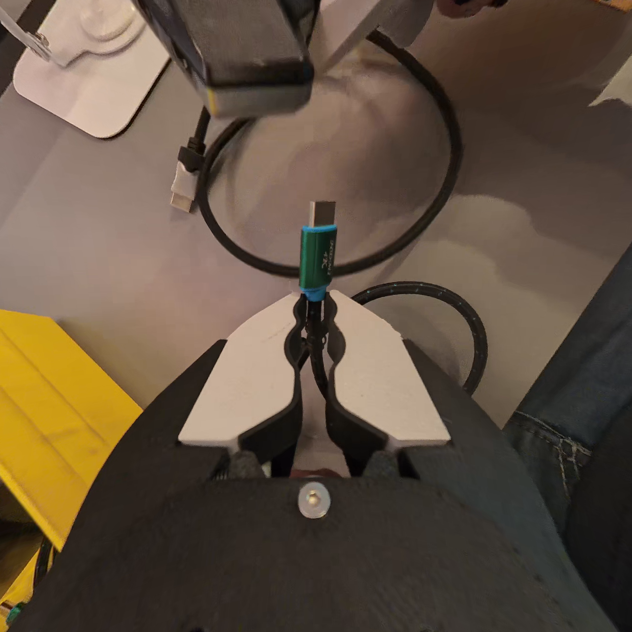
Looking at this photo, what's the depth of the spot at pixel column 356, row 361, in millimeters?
85 mm
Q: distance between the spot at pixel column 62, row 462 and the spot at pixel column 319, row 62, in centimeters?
23.3 cm
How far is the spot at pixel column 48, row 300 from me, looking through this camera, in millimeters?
249 mm
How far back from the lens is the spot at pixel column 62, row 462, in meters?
0.136 m
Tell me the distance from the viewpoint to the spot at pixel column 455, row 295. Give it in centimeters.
14.9 cm
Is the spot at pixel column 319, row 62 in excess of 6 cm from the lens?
yes
